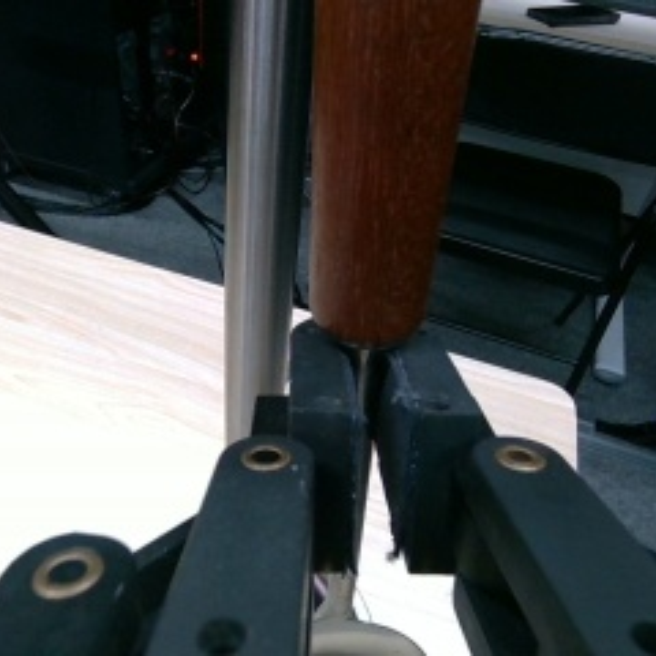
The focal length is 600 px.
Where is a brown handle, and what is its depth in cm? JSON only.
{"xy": [392, 45], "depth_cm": 6.8}
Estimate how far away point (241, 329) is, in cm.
16.0
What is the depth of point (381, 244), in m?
0.08
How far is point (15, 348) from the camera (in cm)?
48.5
